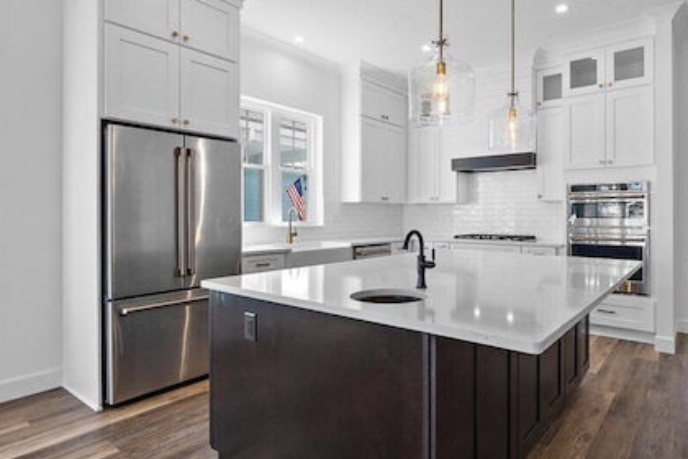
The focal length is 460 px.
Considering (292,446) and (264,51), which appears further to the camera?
(264,51)

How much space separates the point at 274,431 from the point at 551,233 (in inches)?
165

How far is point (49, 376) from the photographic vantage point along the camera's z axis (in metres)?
3.46

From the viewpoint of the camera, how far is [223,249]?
11.7 ft

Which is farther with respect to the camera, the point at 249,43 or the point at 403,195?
the point at 403,195

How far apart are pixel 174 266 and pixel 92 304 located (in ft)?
1.67

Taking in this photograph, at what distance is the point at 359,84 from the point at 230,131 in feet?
7.40

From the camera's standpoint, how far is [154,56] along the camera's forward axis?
10.7ft

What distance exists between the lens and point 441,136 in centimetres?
566

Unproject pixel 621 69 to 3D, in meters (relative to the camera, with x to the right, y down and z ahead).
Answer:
(2.65, -1.53, 4.05)

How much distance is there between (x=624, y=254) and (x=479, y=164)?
6.17ft

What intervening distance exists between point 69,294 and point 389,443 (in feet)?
9.22

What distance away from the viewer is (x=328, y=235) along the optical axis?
18.0ft

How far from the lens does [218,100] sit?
359 centimetres

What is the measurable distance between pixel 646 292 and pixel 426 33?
321 cm

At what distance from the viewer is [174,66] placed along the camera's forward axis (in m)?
3.34

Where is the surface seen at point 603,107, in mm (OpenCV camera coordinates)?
(2522, -1183, 4132)

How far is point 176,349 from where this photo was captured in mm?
3319

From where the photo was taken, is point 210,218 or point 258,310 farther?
point 210,218

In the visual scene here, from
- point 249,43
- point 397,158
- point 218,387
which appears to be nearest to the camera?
point 218,387

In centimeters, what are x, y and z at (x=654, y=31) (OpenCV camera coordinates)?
(280, -178, 379)

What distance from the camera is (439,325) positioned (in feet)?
3.91

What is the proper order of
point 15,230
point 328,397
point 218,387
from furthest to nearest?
point 15,230, point 218,387, point 328,397
